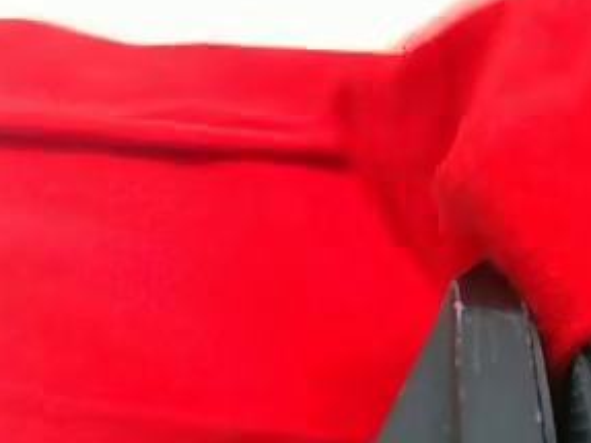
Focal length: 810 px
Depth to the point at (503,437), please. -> Around 6.1 cm.
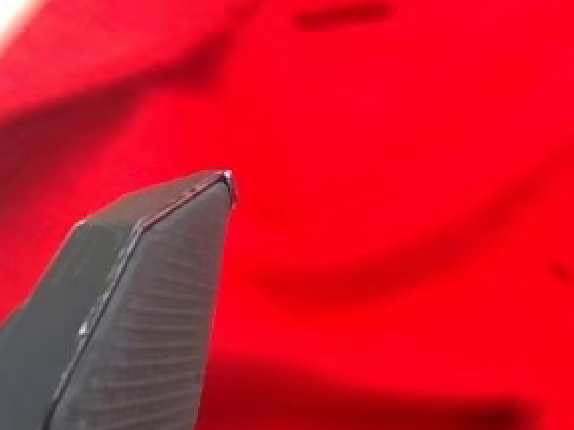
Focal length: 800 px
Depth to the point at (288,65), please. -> Around 26.7 cm.
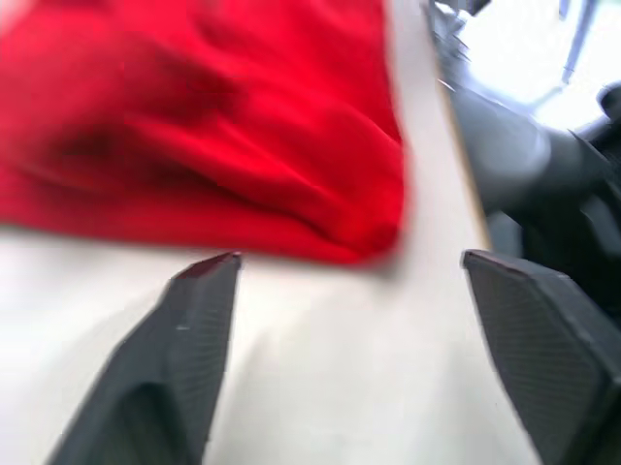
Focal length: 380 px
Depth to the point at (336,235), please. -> Around 13.4 cm.
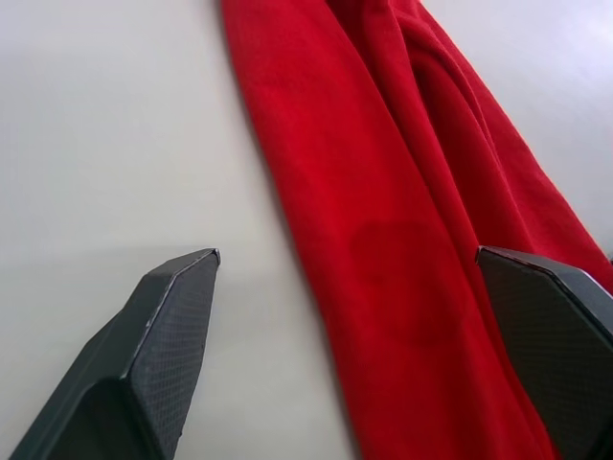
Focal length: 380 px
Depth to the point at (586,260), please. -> Around 15.2 cm.
